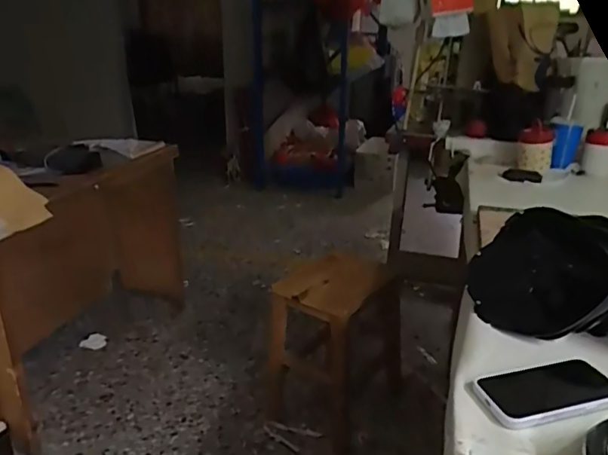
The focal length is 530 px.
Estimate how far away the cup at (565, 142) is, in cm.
158.7
